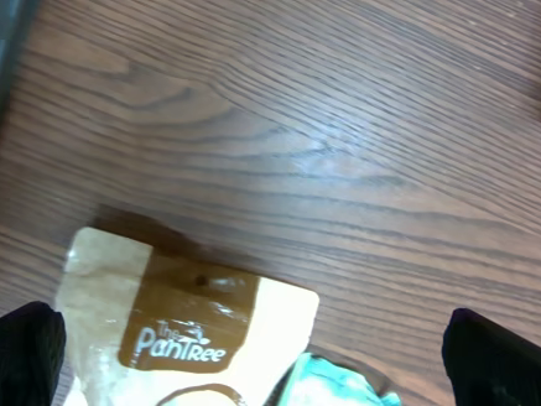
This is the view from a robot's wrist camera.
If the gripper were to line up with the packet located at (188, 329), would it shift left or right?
That's left.
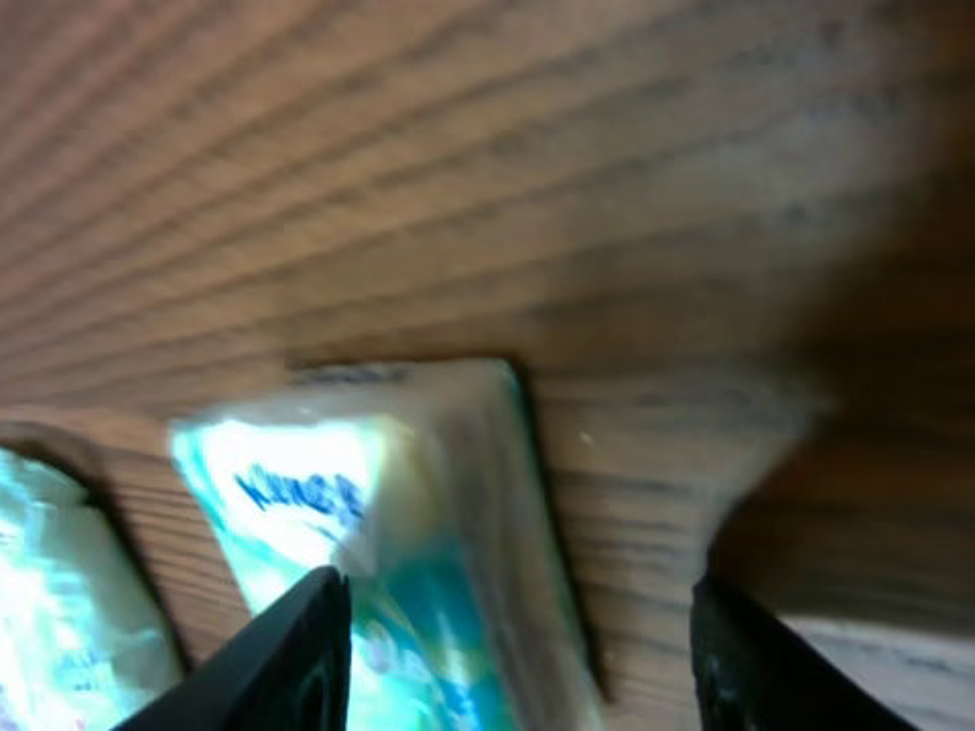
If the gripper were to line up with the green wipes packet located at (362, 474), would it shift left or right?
That's left.
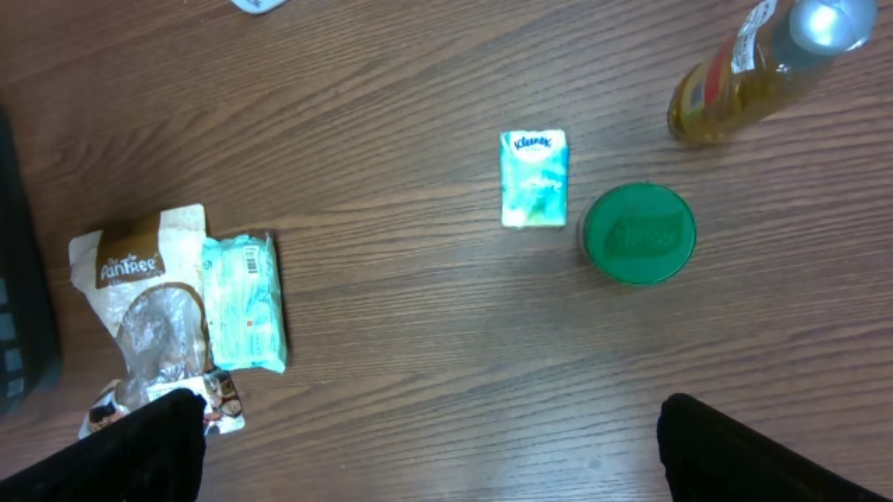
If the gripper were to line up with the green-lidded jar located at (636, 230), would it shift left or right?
That's right.
